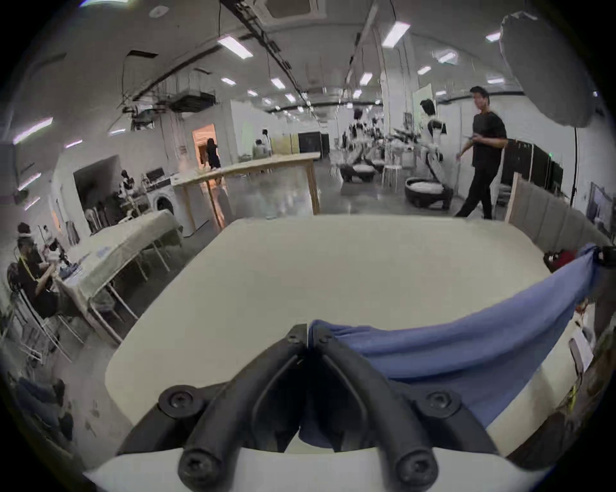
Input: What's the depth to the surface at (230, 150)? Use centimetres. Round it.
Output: 573
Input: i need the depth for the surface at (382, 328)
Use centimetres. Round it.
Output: 41
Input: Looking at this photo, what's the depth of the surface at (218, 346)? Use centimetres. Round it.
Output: 40
